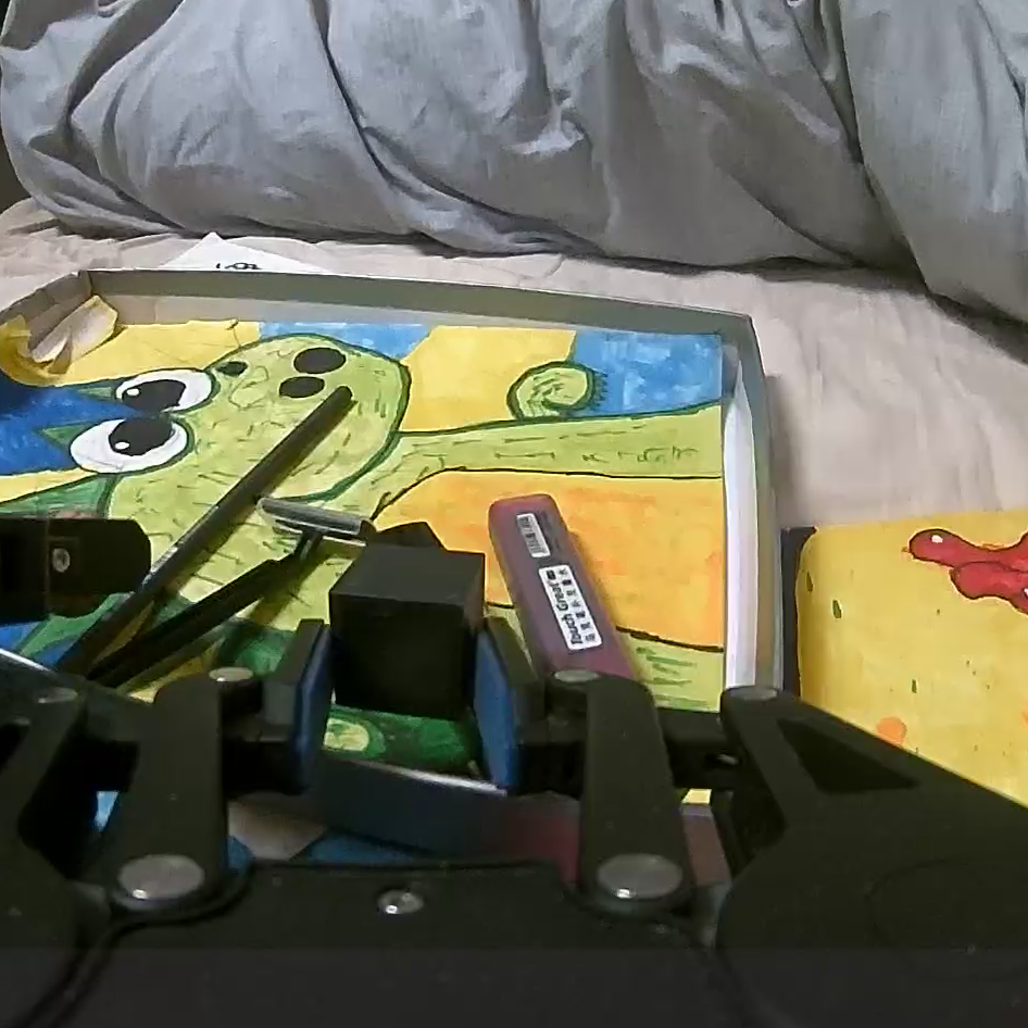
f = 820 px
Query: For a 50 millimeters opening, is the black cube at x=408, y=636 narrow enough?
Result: Yes
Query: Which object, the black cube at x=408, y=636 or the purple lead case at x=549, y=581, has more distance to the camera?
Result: The purple lead case
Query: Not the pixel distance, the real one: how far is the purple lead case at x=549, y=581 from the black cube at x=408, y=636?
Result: 79 millimeters
